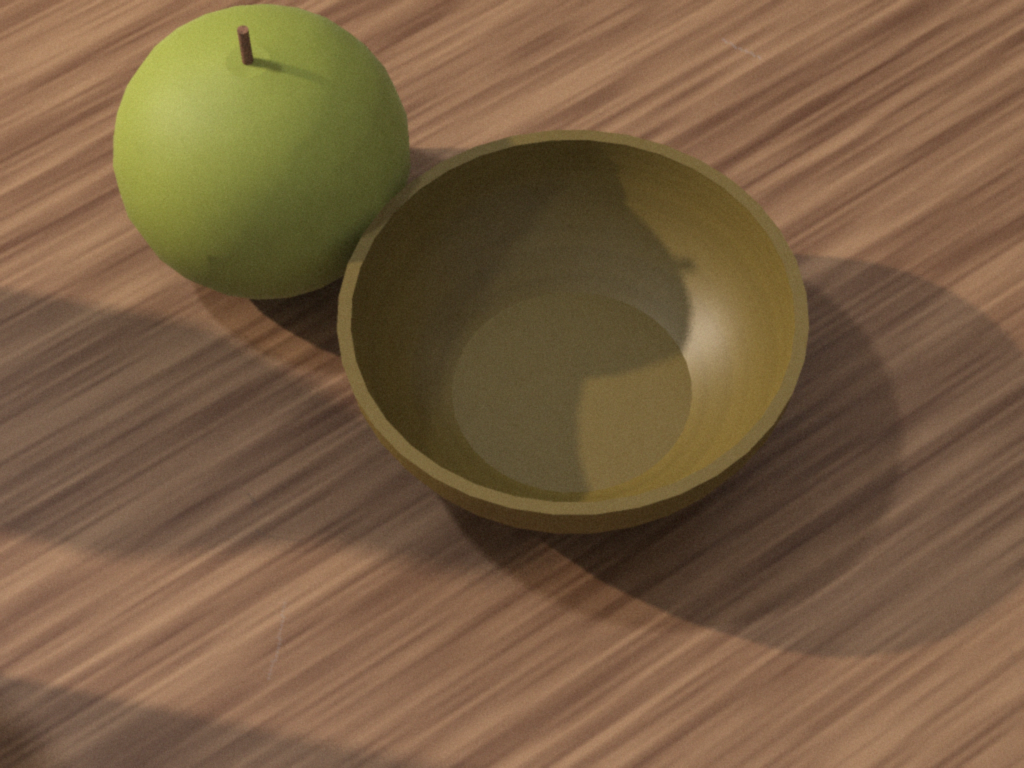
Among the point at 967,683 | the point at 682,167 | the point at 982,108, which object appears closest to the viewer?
the point at 967,683

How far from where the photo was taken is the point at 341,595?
0.514 meters

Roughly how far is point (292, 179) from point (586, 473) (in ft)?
0.303

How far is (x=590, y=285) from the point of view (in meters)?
0.553

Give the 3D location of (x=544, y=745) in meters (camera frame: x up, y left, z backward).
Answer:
(-0.076, -0.007, -0.493)

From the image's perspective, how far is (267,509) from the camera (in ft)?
1.727

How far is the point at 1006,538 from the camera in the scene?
0.519 meters

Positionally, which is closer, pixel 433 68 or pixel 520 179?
pixel 520 179

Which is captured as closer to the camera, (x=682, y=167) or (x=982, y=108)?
(x=682, y=167)

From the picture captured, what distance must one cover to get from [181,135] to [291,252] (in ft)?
0.115

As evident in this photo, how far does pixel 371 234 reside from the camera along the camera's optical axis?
525 mm

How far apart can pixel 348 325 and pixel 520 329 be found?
0.052 metres

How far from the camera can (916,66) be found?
23.44 inches

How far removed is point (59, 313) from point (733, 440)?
0.164 metres

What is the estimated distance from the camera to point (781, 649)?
0.505 meters

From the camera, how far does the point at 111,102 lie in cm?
59.3

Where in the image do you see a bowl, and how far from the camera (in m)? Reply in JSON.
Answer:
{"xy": [572, 329], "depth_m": 0.547}

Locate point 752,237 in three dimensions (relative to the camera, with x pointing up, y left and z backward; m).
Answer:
(0.033, -0.054, -0.530)
